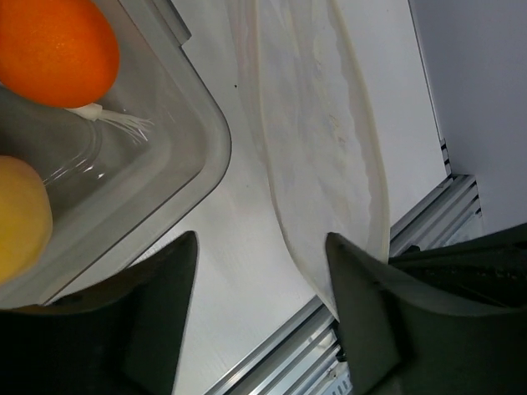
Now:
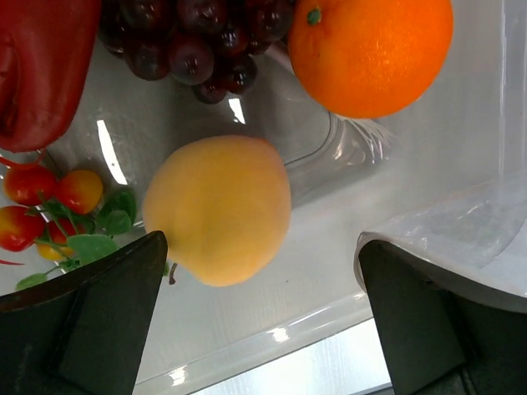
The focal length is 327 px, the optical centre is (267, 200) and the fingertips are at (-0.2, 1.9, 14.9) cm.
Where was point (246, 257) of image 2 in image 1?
out of view
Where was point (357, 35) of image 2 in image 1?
[12, 36]
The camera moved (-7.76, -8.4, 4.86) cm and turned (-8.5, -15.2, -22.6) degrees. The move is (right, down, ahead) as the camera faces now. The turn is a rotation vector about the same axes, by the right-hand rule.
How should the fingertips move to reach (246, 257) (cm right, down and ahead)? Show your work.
Match in image 1: out of view, so can't triangulate
Depth by eye ≈ 16.0 cm
Right of the camera = (x − centre x) × depth ÷ focal length = (246 − 267) × 16.0 ÷ 327 = -1.0 cm
Down from the camera = (y − centre y) × depth ÷ focal length = (257 − 200) × 16.0 ÷ 327 = 2.8 cm
Offset = (right, down, depth) − fingertips = (-1.0, 2.8, 16.0) − (-0.2, 1.9, 14.9) = (-0.8, 0.9, 1.1) cm
If I closed now, would that point be between the fingertips? maybe
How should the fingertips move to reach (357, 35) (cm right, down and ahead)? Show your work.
Match in image 1: (12, 36)
Lens distortion: small
With the camera's turn undone = (12, 36) rotated by (8.5, 15.2, 22.6) degrees = (194, -72)
Disparity in x = 194 − 357 = -163 px
Pixels from centre = 194 − 267 = -73 px
Depth = (focal length × move right − pixels from centre × move ahead) ÷ disparity = (327 × (-7.76) − (-73) × 4.86) ÷ (-163) = (-2537.52 − (-354.78)) ÷ (-163) = -2182.74 ÷ (-163) = 13.4 cm
Right of the camera = (x − centre x) × depth ÷ focal length = (357 − 267) × 13.4 ÷ 327 = 3.7 cm
Down from the camera = (y − centre y) × depth ÷ focal length = (35 − 200) × 13.4 ÷ 327 = -6.8 cm
Offset = (right, down, depth) − fingertips = (3.7, -6.8, 13.4) − (-0.2, 1.9, 14.9) = (3.9, -8.7, -1.5) cm
If I closed now, would that point be between the fingertips? no
